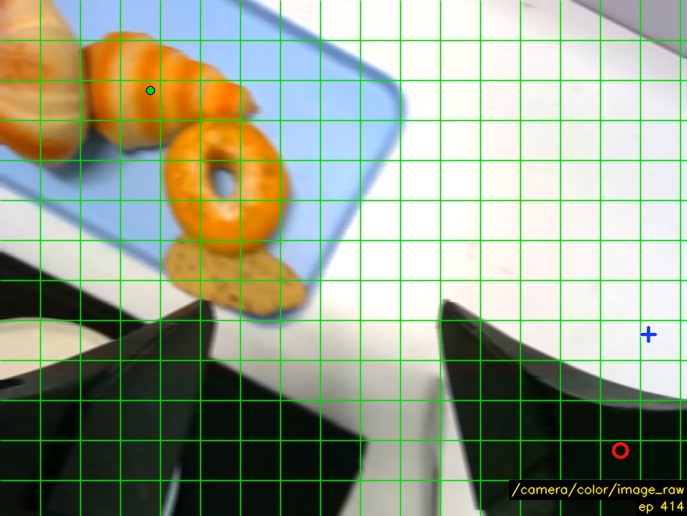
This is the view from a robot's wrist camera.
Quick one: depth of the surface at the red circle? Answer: 5.4 centimeters
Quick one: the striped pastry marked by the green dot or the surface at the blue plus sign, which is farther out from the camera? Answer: the surface at the blue plus sign
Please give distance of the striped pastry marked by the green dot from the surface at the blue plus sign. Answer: 42.6 centimeters
